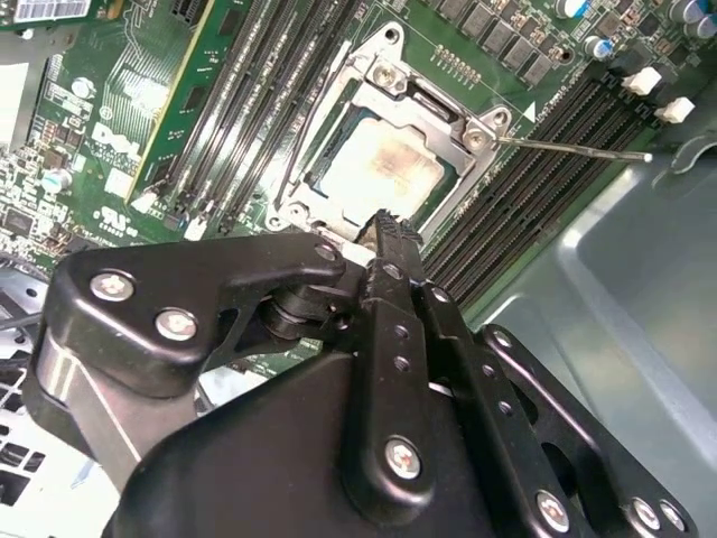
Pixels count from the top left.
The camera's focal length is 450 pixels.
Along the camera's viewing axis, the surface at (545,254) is 0.219 m out.
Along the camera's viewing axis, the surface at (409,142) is 0.183 m out.
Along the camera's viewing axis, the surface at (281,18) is 0.163 m out.
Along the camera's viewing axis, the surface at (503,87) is 0.178 m out.
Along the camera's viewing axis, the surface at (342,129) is 0.182 m out.
